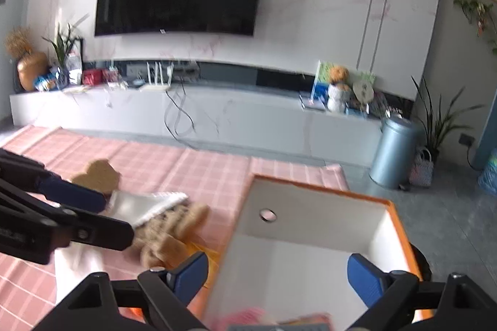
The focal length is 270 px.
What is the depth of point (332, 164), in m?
1.67
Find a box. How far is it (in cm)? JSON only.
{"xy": [296, 235], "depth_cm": 42.4}
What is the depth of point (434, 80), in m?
1.59
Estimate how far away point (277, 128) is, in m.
1.58
